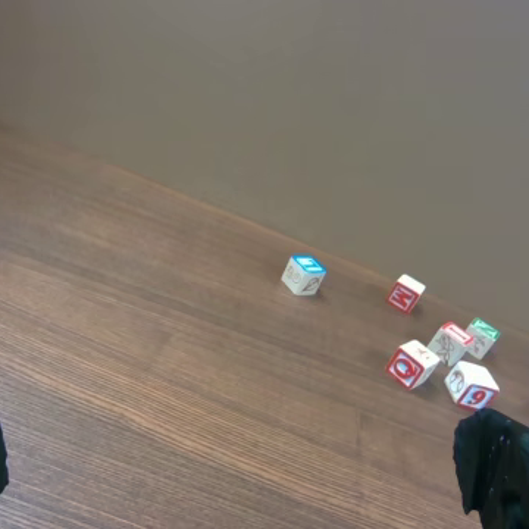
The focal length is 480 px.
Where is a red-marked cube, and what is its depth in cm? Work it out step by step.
Pixel: (412, 365)
Edges: (398, 380), (426, 348)
Apparent size = sqrt((426 - 398)**2 + (380 - 348)**2) = 43 px
True size ~ 3.8 cm
Depth = focal length * true size / apparent size = 480 * 3.8 / 43 = 42.4 cm
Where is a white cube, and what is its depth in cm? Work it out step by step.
Pixel: (470, 384)
Edges: (454, 401), (487, 369)
Apparent size = sqrt((487 - 454)**2 + (401 - 369)**2) = 46 px
True size ~ 4.3 cm
Depth = focal length * true size / apparent size = 480 * 4.3 / 46 = 44.9 cm
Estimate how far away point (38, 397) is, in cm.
29.1
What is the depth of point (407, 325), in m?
0.534
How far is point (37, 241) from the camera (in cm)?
43.1
